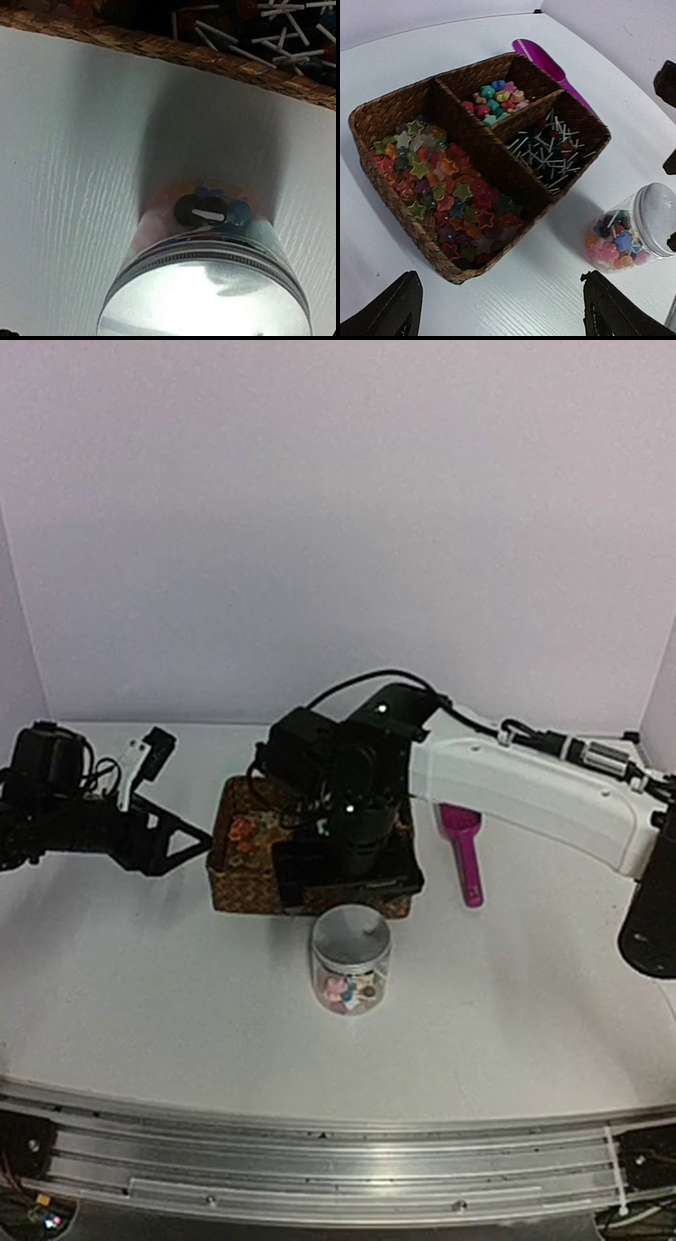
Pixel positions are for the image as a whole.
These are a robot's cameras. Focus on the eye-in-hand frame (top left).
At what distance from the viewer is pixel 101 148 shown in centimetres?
21.4

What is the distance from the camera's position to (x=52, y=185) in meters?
0.22

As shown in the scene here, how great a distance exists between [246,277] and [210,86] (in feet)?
0.39

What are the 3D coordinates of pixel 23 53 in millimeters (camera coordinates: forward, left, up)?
(204, 92, 73)

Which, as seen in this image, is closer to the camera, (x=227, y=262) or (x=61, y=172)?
(x=227, y=262)

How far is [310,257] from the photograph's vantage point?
8.57 inches

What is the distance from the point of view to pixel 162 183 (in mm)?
215

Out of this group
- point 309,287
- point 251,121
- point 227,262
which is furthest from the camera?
point 309,287

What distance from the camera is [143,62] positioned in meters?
0.20

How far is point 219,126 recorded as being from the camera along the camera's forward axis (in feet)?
0.67

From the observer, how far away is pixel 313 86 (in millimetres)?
120

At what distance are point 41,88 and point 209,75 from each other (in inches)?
4.07

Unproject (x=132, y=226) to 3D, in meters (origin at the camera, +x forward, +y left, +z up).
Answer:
(0.223, 0.023, -0.037)

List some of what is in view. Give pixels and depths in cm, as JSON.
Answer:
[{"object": "wicker basket", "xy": [159, 41], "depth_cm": 12.2}]

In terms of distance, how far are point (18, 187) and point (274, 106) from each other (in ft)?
0.57

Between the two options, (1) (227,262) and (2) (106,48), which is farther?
(2) (106,48)

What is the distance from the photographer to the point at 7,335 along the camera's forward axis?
84mm

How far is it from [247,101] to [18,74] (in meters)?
0.14
